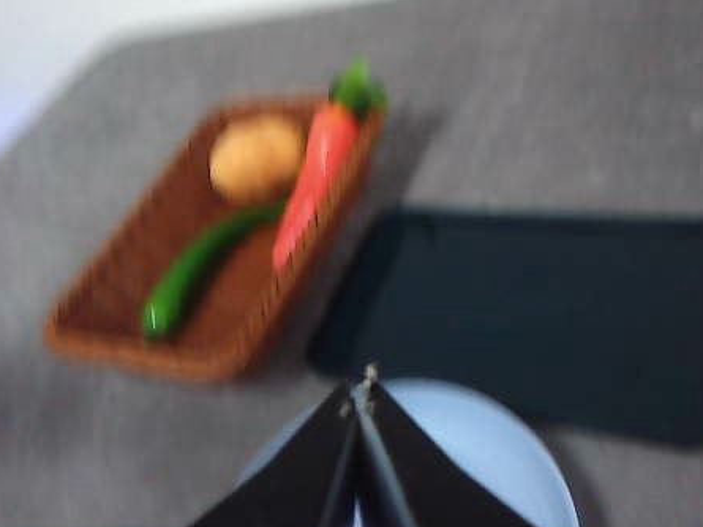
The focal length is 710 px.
**What's the along-axis gap between the gripper tips and the dark rectangular tray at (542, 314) (mm)?**
About 303 millimeters.

**what sideways move puts the gripper in line with the dark rectangular tray (mm)?**
116 millimeters to the right.

